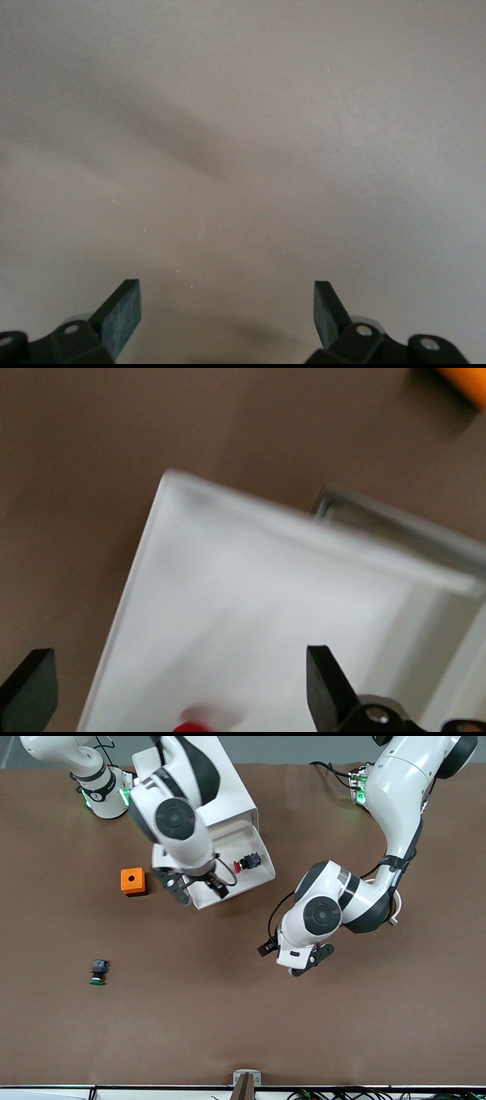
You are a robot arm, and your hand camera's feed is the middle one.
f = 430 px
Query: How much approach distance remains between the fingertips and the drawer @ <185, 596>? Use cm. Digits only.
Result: 10.0
